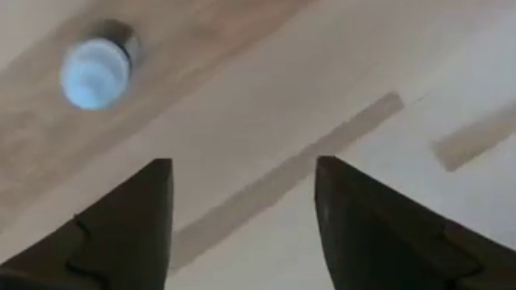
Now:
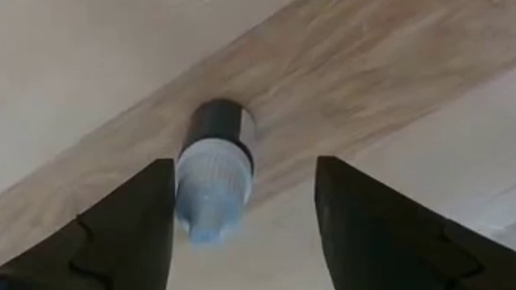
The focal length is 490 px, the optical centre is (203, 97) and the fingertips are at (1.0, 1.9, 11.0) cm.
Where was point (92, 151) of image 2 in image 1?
[9, 83]
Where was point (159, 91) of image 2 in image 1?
[60, 25]
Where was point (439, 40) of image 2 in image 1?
out of view
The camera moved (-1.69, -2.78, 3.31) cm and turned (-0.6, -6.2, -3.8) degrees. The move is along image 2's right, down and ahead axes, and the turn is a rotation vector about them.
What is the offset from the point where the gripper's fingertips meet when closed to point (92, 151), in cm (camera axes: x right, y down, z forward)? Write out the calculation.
Same point in image 1: (9, 83)
Lens distortion: small
Without the rotation = (9, 83) rotated by (0.6, 6.2, 3.8) degrees = (69, 68)
Disparity in y = 68 − 151 = -83 px
Pixels from centre = 68 − 97 = -29 px
Depth = (focal length × move down − pixels from centre × move ahead) / disparity = (490 × (-2.78) − (-29) × 3.31) / (-83) = (-1362.2 − (-95.99)) / (-83) = -1266.21 / (-83) = 15.3 cm
Right of the camera = (x − centre x) × depth / focal length = (92 − 203) × 15.3 / 490 = -3.5 cm
Down from the camera = (y − centre y) × depth / focal length = (151 − 97) × 15.3 / 490 = 1.7 cm
From the fingertips = (right, down, depth) − fingertips = (-3.5, 1.7, 15.3) − (1.0, 1.9, 11.0) = (-4.5, -0.2, 4.3) cm
If I closed now, would that point be between the fingertips? no
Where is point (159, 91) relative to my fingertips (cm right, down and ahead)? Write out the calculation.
Same point in image 1: (60, 25)
Lens distortion: small
Without the rotation = (60, 25) rotated by (0.6, 6.2, 3.8) degrees = (121, 14)
Disparity in y = 14 − 91 = -77 px
Pixels from centre = 14 − 97 = -83 px
Depth = (focal length × move down − pixels from centre × move ahead) / disparity = (490 × (-2.78) − (-83) × 3.31) / (-77) = (-1362.2 − (-274.73)) / (-77) = -1087.47 / (-77) = 14.1 cm
Right of the camera = (x − centre x) × depth / focal length = (159 − 203) × 14.1 / 490 = -1.3 cm
Down from the camera = (y − centre y) × depth / focal length = (91 − 97) × 14.1 / 490 = -0.2 cm
From the fingertips = (right, down, depth) − fingertips = (-1.3, -0.2, 14.1) − (1.0, 1.9, 11.0) = (-2.3, -2.1, 3.1) cm
If I closed now, would that point be between the fingertips? no
